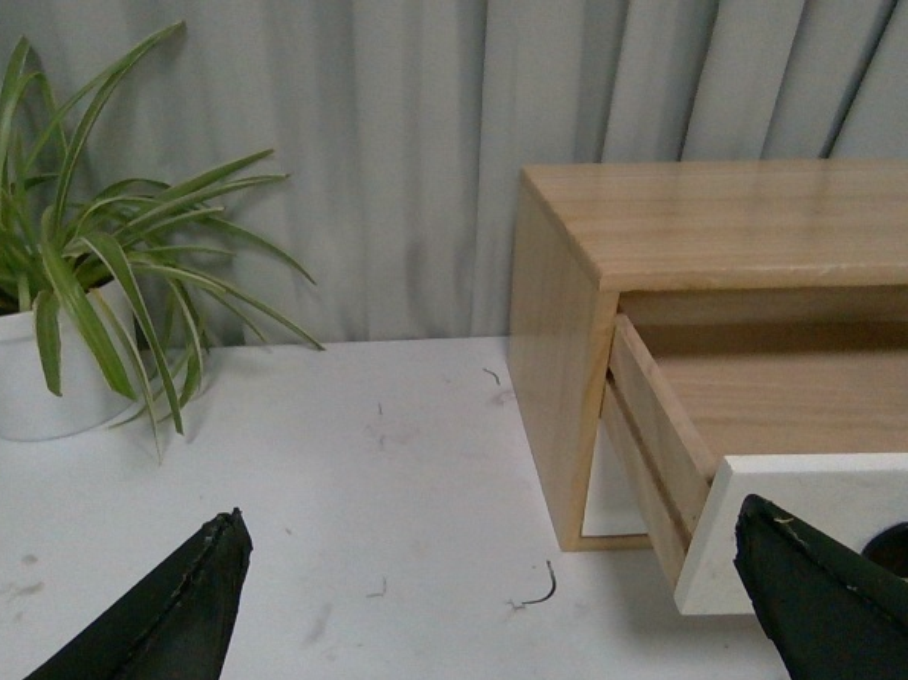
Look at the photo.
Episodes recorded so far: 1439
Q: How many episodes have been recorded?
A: 1439 episodes
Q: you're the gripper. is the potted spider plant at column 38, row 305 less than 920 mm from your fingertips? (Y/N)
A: Y
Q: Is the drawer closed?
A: No, it is pulled open.
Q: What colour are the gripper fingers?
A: They are black.
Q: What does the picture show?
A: A white, marked tabletop holds a leafy potted plant and a wooden cabinet with an open drawer, in front of a pale curtain, with two dark gripper fingers at the lower edge.
